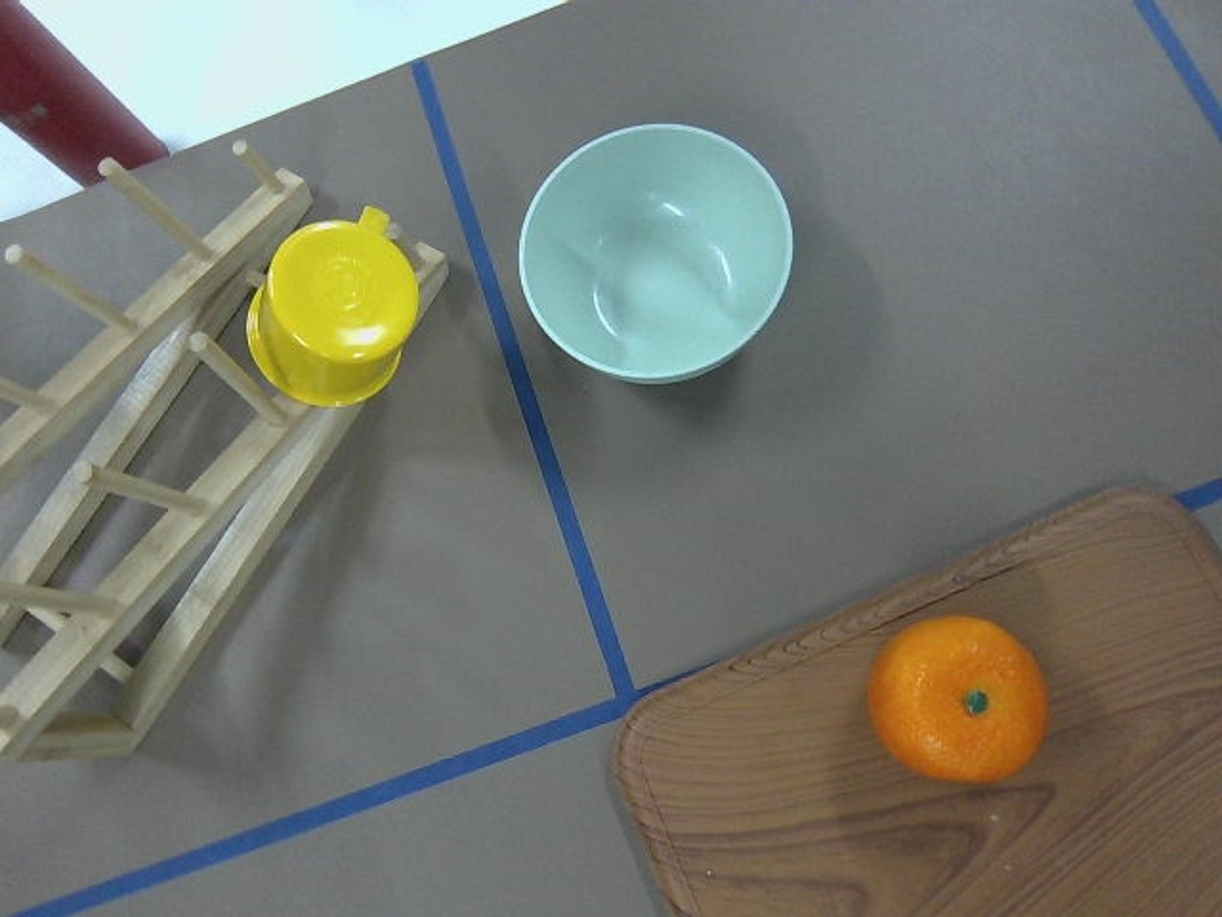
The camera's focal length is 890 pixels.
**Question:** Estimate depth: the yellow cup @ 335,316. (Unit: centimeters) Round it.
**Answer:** 38

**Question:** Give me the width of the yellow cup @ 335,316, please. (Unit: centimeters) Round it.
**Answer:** 8

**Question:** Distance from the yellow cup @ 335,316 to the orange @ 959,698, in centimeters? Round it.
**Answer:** 31

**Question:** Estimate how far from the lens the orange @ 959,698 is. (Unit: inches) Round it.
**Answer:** 14

